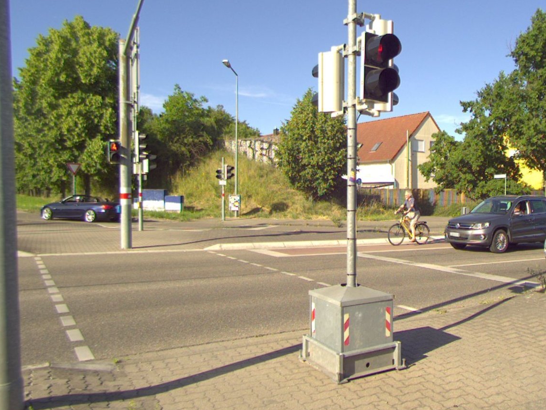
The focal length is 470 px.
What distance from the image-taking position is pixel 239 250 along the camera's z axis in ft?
42.8

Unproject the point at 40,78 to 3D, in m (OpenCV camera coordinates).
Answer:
(-14.44, -7.70, 31.95)

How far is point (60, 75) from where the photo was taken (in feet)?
104

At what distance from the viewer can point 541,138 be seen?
2982cm

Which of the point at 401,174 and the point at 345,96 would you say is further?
the point at 401,174

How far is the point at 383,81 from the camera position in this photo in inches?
150

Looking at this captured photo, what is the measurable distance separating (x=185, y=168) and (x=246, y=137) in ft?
16.0

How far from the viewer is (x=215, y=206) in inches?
1214

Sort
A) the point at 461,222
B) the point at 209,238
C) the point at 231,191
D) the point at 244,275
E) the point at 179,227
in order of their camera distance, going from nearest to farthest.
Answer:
the point at 244,275 → the point at 461,222 → the point at 209,238 → the point at 179,227 → the point at 231,191

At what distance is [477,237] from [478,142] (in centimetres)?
2269

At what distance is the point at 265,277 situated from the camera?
882 centimetres

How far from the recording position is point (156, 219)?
25.9 metres

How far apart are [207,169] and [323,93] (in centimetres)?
3098

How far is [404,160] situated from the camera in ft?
172

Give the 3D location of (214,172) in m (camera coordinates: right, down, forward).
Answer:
(-3.90, -2.12, 33.02)

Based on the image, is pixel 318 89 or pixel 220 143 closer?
pixel 318 89

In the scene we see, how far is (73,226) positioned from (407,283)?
15.5 metres

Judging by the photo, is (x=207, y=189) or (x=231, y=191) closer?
(x=231, y=191)

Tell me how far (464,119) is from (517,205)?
1764 cm

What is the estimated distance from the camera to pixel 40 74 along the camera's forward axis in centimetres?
3193

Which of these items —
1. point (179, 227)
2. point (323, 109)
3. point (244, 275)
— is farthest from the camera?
point (179, 227)

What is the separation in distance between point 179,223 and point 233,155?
13.6m

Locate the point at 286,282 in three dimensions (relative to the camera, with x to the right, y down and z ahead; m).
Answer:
(0.25, 1.25, 7.97)
